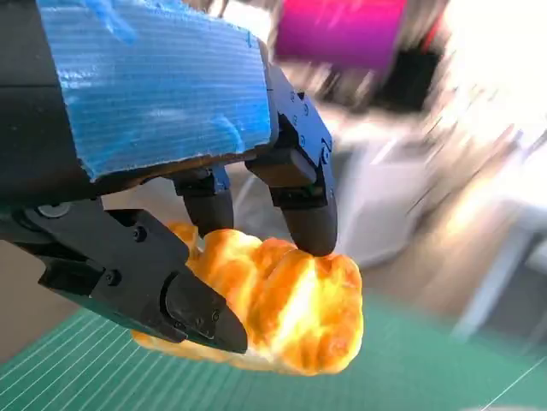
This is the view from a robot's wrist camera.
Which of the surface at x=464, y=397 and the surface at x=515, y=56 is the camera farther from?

surface at x=515, y=56

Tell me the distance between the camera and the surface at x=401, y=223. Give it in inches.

68.2

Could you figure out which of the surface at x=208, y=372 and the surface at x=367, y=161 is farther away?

surface at x=367, y=161

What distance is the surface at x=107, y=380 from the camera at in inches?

8.9

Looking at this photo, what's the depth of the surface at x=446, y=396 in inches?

10.4

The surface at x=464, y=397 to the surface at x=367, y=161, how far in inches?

40.9

